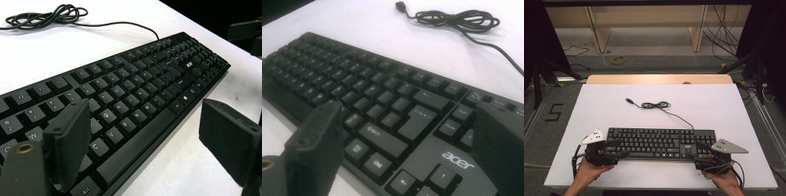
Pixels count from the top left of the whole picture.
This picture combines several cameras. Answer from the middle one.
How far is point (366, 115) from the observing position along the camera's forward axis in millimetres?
214

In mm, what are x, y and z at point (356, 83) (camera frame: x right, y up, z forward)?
(-38, 15, 250)

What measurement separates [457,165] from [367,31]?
0.29 metres

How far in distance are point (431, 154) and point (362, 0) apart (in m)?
0.43

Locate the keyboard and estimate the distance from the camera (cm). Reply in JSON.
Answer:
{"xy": [396, 118], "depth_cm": 20.3}

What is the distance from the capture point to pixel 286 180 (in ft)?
0.20

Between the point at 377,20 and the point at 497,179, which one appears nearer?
the point at 497,179

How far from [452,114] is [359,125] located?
79 millimetres

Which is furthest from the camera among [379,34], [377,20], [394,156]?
[377,20]

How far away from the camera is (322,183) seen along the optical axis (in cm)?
7.2

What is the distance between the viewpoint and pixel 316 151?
0.07m

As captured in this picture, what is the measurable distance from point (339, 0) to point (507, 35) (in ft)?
1.24

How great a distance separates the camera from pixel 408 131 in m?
0.19

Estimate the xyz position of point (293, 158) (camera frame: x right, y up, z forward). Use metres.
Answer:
(-0.029, -0.017, 0.067)

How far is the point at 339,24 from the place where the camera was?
43.3cm

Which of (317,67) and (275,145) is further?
(317,67)

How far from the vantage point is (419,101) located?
0.21m

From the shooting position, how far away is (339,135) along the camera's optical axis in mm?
89
